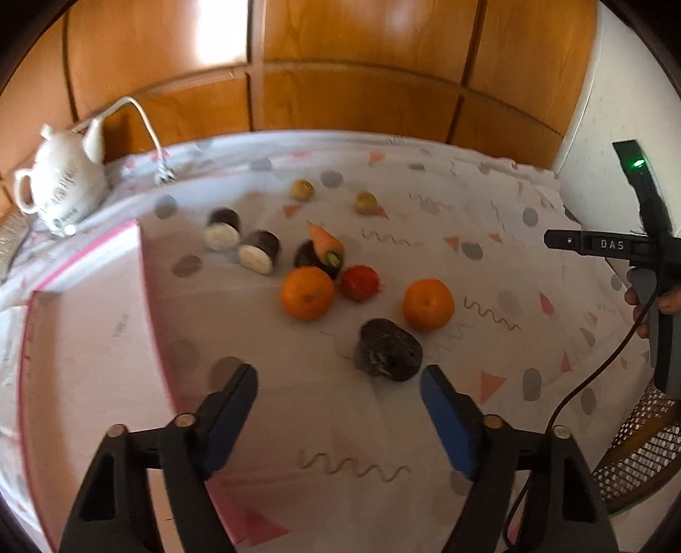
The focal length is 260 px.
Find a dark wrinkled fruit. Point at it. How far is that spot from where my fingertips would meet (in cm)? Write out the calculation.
Where the fingertips would meet: pixel (338, 364), depth ≈ 13.1 cm
Dark wrinkled fruit: pixel (388, 350), depth ≈ 15.2 cm
Ahead = object depth - fingertip depth = 15.2 - 13.1 = 2.1 cm
Right of the fingertips ≈ 3.0 cm
Down from the fingertips ≈ -0.3 cm
Total distance = √(ahead² + right² + down²) = √(2.1² + 3.0² + (-0.3)²) = 3.7 cm
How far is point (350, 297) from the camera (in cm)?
21.0
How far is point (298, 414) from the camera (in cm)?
15.2
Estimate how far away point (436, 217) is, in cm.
30.9
